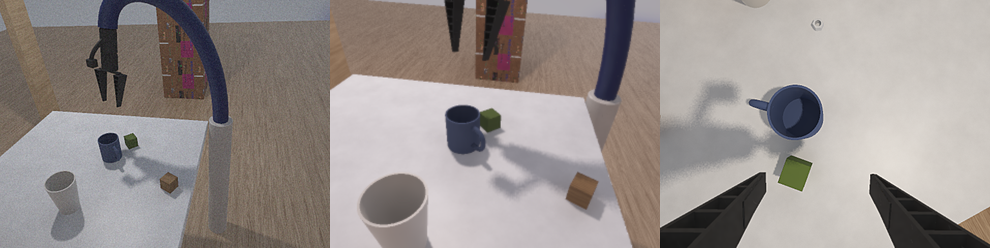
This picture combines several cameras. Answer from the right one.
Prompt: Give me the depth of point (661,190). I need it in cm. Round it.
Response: 30

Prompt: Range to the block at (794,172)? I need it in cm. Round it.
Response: 27

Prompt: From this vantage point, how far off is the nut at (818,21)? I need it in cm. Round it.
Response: 31

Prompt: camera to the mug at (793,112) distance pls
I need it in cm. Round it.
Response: 30

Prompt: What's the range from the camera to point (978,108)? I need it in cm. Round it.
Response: 31

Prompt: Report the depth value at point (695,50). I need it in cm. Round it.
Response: 31

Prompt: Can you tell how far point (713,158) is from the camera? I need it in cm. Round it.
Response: 30

